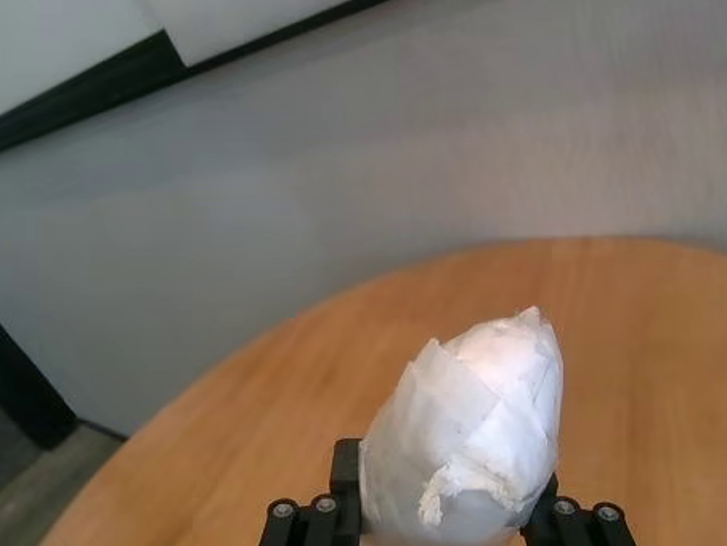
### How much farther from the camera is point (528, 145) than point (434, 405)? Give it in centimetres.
39.9 centimeters.

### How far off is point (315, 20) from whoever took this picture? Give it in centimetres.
55.4 centimeters.

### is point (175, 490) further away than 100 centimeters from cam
Nope.

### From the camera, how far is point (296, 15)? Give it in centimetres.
57.5 centimeters.

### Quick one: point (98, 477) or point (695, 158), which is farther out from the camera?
Point (98, 477).

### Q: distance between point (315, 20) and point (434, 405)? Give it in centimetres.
49.1 centimeters.

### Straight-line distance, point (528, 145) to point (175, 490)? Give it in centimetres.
39.8 centimeters.

